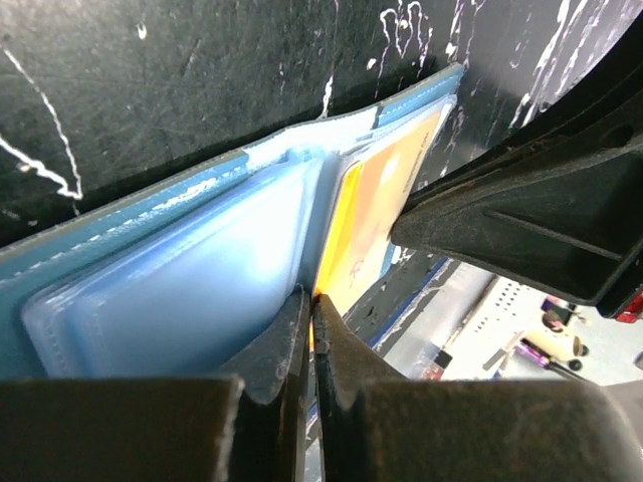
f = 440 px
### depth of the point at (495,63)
19.9 cm.

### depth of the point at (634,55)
14.2 cm.

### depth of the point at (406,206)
17.0 cm.

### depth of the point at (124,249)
7.5 cm.

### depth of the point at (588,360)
295.2 cm.

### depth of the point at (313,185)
11.3 cm.

